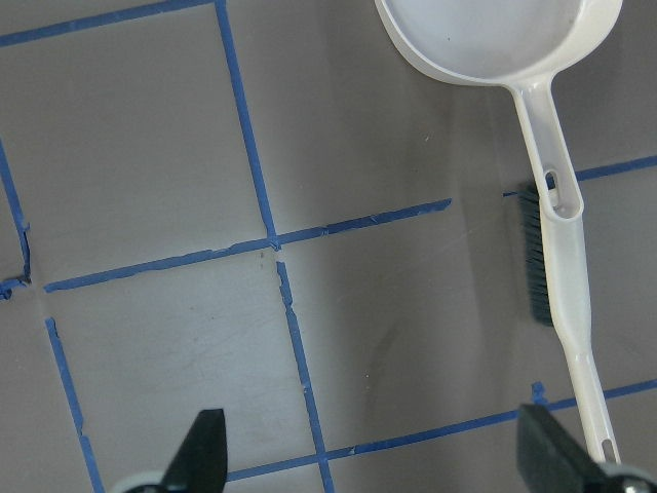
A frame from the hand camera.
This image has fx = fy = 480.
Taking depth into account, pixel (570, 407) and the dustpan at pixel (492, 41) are 391 millimetres apart.
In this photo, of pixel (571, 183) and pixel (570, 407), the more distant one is pixel (570, 407).
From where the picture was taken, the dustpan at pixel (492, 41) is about 465 millimetres away.
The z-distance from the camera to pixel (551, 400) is 514 millimetres.
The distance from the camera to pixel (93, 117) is 459 millimetres.
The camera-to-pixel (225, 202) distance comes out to 475 millimetres.
